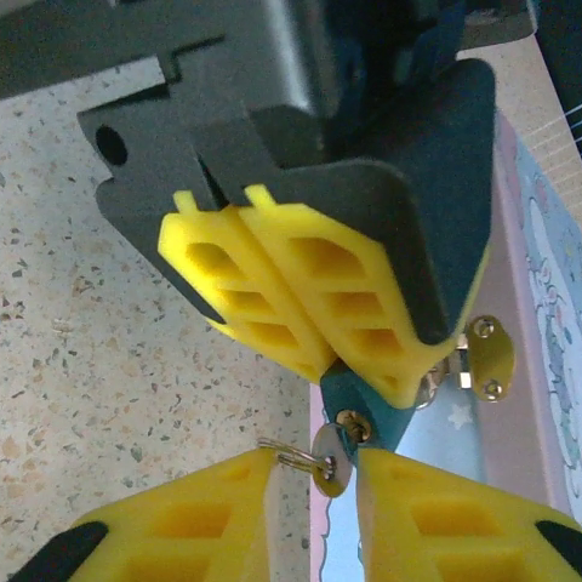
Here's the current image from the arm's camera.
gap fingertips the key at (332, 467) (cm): 0.4
